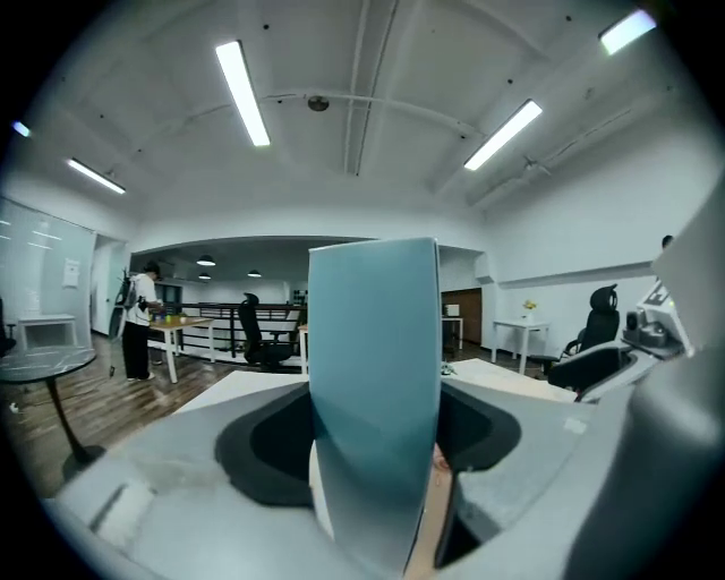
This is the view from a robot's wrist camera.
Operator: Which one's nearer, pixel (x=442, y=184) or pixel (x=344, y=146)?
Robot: Pixel (x=344, y=146).
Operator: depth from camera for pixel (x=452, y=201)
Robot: 2.98 metres.
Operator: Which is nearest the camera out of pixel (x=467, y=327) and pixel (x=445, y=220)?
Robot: Pixel (x=445, y=220).
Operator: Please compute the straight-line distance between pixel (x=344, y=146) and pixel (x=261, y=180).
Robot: 1.59 metres.
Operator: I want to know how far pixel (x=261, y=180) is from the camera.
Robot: 2.39 metres.
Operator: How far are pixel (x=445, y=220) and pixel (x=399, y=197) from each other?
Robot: 0.98 metres.
